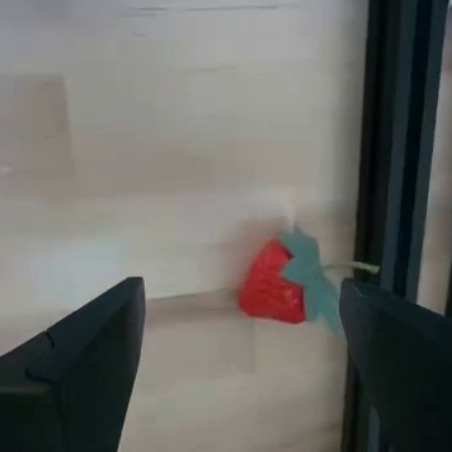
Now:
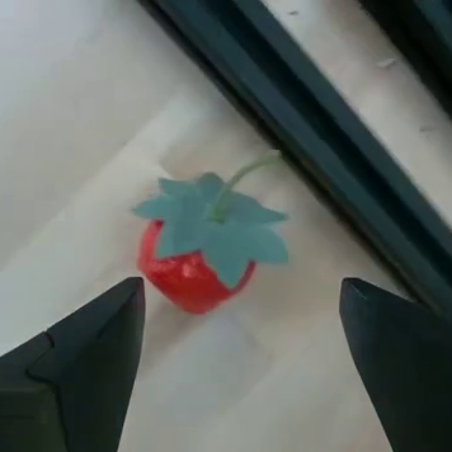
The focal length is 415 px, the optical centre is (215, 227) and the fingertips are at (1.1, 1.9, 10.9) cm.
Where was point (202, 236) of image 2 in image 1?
[307, 280]
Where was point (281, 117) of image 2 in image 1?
[387, 242]
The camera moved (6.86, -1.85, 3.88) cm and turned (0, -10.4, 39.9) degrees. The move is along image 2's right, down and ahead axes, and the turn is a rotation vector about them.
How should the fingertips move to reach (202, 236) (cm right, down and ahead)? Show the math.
Match in image 1: (307, 280)
Lens distortion: small
With the camera's turn undone = (307, 280) rotated by (0, 10.4, -39.9) degrees = (398, 181)
Parallax in x = 398 - 202 = 196 px
Pixels from centre = 398 - 215 = 183 px
Depth = (focal length × move right - pixels from centre × move ahead) / parallax = (415 × 6.86 - 183 × 3.88) / 196 = (2846.9 - 710.04) / 196 = 2136.86 / 196 = 10.9 cm
Right of the camera = (x - centre x) × depth / focal length = (202 - 215) × 10.9 / 415 = -0.3 cm
Down from the camera = (y - centre y) × depth / focal length = (236 - 227) × 10.9 / 415 = 0.2 cm
From the fingertips = (right, down, depth) - fingertips = (-0.3, 0.2, 10.9) - (1.1, 1.9, 10.9) = (-1.4, -1.7, 0.0) cm
Is that point where the fingertips would close? maybe
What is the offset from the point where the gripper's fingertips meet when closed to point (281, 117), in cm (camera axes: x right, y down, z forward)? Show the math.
Match in image 1: (387, 242)
Lens distortion: small
With the camera's turn undone = (387, 242) rotated by (0, 10.4, -39.9) degrees = (443, 92)
Parallax in x = 443 - 281 = 162 px
Pixels from centre = 443 - 215 = 228 px
Depth = (focal length × move right - pixels from centre × move ahead) / parallax = (415 × 6.86 - 228 × 3.88) / 162 = (2846.9 - 884.64) / 162 = 1962.26 / 162 = 12.1 cm
Right of the camera = (x - centre x) × depth / focal length = (281 - 215) × 12.1 / 415 = 1.9 cm
Down from the camera = (y - centre y) × depth / focal length = (117 - 227) × 12.1 / 415 = -3.2 cm
From the fingertips = (right, down, depth) - fingertips = (1.9, -3.2, 12.1) - (1.1, 1.9, 10.9) = (0.8, -5.1, 1.2) cm
Is that point where the fingertips would close? no
